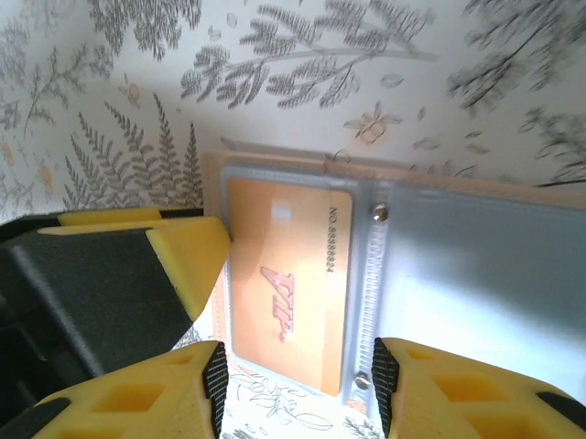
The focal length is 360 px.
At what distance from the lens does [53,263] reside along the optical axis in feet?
0.33

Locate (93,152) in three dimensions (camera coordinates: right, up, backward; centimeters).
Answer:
(-12.2, 4.1, -21.5)

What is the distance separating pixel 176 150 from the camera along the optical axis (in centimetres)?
17.6

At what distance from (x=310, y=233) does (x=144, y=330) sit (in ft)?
0.21

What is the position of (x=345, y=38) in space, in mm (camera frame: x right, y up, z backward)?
(17, 60, -119)

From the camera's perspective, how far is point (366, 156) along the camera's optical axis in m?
0.12

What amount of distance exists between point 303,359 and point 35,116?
9.50 inches

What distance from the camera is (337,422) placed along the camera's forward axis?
16.2 centimetres

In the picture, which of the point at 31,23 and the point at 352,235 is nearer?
the point at 352,235

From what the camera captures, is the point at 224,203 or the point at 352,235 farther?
the point at 224,203

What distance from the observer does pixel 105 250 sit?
0.11m

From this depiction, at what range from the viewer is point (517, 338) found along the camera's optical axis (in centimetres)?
11.0

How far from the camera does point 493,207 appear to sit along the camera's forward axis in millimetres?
104

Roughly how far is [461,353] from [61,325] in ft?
0.41

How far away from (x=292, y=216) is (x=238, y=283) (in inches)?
1.76

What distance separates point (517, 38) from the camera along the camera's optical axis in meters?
0.10

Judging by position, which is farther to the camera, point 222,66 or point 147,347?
point 222,66

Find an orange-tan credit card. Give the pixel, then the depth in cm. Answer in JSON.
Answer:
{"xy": [288, 293], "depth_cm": 14.5}
